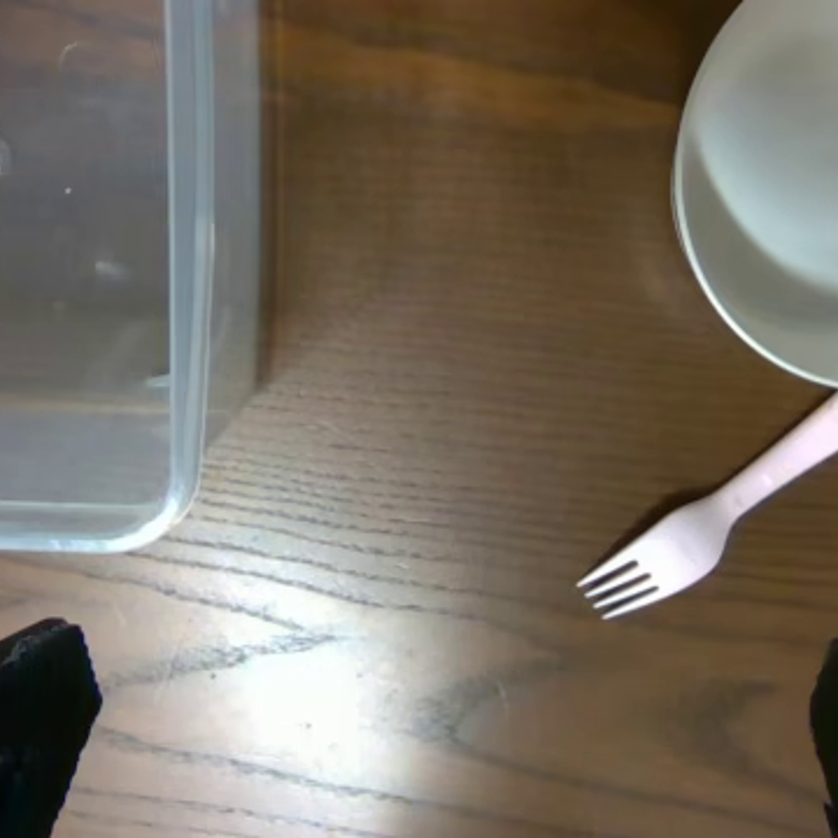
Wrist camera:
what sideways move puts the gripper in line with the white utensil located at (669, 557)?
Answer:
7.6 centimetres right, approximately.
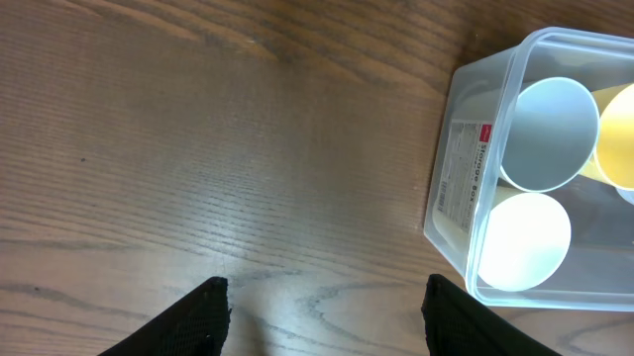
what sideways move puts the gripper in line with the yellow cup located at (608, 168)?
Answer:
20.8 centimetres right, approximately.
